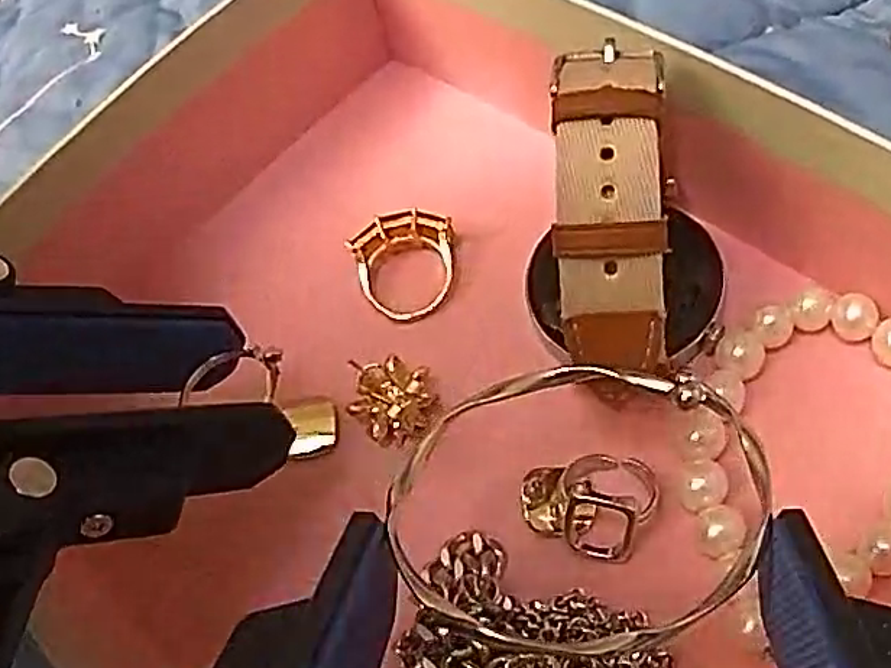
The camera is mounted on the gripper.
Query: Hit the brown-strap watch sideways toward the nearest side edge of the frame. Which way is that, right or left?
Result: right
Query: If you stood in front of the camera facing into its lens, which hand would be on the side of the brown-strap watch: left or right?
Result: left
